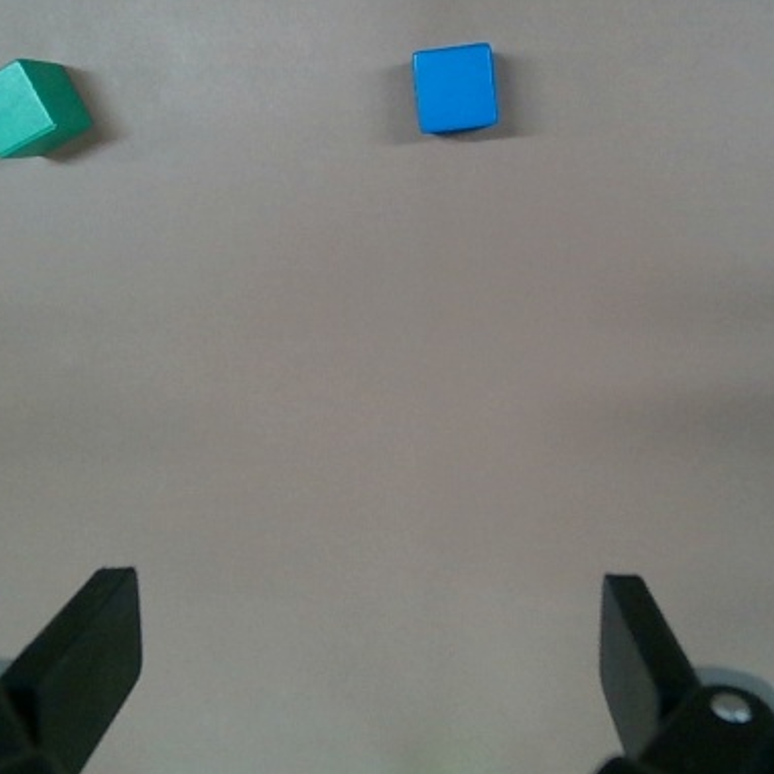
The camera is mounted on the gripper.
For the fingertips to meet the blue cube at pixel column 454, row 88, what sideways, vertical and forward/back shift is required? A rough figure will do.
28 mm right, then 156 mm up, then 343 mm forward
